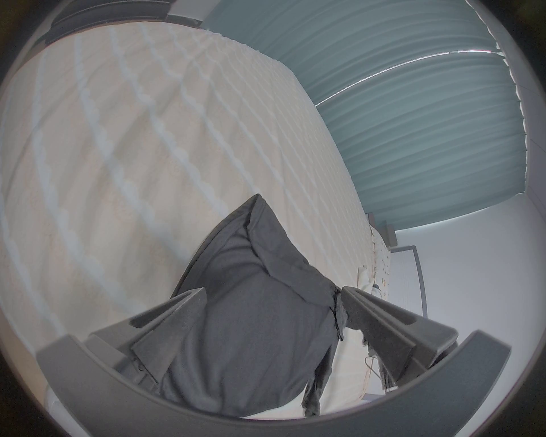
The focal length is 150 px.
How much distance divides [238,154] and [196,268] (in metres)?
0.186

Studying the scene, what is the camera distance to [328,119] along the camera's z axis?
3.769 feet

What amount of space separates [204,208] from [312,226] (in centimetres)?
27.0

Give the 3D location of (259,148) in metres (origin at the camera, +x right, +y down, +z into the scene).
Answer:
(-0.025, -0.140, 0.277)

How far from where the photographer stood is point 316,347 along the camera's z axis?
0.267 meters

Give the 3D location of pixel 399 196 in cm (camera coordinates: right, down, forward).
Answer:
(139.5, -23.6, 128.8)

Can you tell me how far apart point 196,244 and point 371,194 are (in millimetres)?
1767

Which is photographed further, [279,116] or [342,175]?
[342,175]

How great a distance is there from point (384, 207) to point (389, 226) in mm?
292

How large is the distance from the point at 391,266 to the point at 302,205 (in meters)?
1.559

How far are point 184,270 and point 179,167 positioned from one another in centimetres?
11.9

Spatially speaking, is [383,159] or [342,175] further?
[383,159]

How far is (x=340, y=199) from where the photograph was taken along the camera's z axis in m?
0.659

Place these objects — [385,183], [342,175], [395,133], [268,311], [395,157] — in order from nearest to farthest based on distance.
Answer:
[268,311] < [342,175] < [395,133] < [395,157] < [385,183]

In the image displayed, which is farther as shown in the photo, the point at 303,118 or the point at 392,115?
the point at 392,115

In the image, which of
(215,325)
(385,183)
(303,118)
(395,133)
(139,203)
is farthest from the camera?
(385,183)

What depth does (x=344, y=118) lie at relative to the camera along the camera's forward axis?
1085 millimetres

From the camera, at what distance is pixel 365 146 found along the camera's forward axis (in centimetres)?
116.1

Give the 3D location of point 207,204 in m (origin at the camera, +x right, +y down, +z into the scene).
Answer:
(-0.081, -0.018, 0.177)

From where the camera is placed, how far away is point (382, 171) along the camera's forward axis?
1.227 meters

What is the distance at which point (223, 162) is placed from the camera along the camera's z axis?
0.677ft

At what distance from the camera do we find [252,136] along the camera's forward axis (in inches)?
10.57

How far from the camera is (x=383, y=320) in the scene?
0.049m
